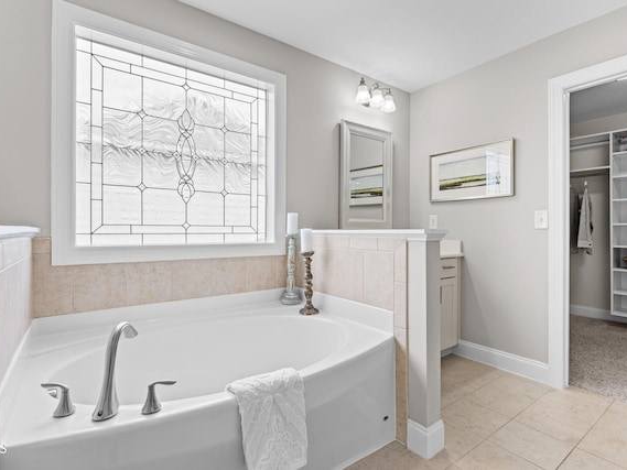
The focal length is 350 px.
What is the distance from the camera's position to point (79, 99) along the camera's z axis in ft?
6.02

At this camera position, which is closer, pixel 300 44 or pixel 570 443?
pixel 570 443

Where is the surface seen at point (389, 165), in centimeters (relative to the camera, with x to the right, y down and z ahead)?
(68, -62, 307)

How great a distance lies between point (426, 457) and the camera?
1.58 metres

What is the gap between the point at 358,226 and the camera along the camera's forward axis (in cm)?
286

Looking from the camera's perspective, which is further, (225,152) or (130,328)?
(225,152)

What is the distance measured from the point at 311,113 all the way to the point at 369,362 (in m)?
1.82

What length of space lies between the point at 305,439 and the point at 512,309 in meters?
1.96

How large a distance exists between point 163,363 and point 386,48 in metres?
2.50

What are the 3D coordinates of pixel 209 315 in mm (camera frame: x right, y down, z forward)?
(-611, 476, 2075)

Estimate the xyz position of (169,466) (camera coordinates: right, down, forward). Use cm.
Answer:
(-42, 68, 103)

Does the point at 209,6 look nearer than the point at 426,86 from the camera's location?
Yes

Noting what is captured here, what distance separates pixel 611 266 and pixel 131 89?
477 cm

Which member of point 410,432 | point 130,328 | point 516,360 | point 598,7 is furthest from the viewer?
point 516,360

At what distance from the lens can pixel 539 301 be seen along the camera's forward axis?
2.36 metres

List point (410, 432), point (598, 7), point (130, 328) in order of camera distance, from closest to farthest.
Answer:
1. point (130, 328)
2. point (410, 432)
3. point (598, 7)

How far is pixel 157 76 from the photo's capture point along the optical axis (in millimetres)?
2061

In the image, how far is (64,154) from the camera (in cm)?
172

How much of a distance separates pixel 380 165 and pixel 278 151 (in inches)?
40.3

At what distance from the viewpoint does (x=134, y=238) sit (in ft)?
6.54

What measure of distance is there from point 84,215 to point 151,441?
1.32 meters

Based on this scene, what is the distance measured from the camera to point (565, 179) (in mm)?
2218

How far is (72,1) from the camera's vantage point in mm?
1732
